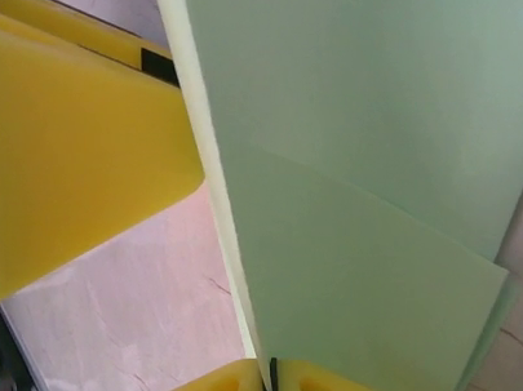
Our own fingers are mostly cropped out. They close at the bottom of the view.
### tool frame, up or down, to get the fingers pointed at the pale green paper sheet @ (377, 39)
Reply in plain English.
It's up.

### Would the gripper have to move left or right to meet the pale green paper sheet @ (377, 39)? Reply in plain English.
Easy: right.

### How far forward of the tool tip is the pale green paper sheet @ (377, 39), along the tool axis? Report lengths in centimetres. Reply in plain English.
Around 0.9 centimetres forward.

